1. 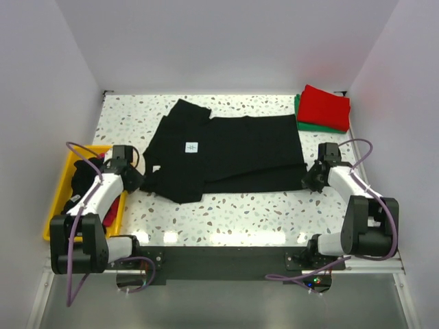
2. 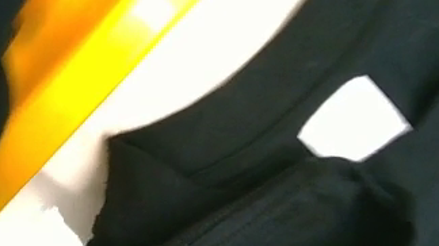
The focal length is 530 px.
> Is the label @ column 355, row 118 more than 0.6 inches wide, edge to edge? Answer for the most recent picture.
Yes.
